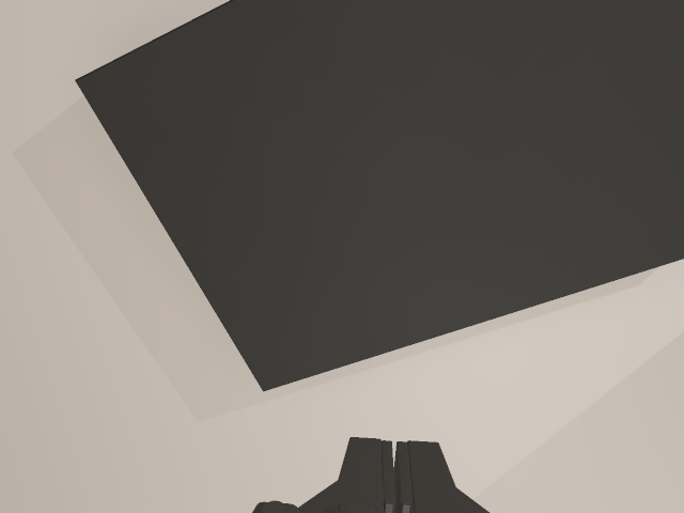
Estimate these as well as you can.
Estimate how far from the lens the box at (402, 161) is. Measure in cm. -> 19.5 cm.
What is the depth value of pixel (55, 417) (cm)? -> 30.1 cm.
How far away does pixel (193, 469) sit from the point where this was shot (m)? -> 0.313 m.
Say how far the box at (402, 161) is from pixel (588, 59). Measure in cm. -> 7.6 cm.
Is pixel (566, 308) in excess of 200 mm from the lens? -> Yes.
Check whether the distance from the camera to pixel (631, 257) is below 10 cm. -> No.
